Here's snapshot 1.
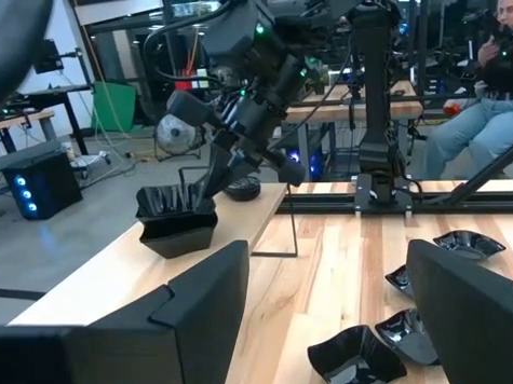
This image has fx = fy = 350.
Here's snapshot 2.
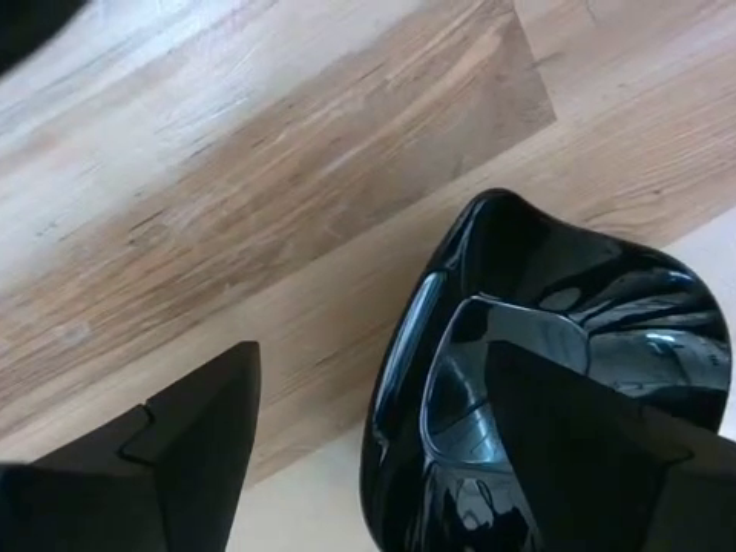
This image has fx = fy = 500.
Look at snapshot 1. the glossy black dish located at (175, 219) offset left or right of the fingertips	Left: 15.8 centimeters
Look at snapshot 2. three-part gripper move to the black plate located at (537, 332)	Right: 3.2 centimeters; up: 1.1 centimeters; back: 0.4 centimeters
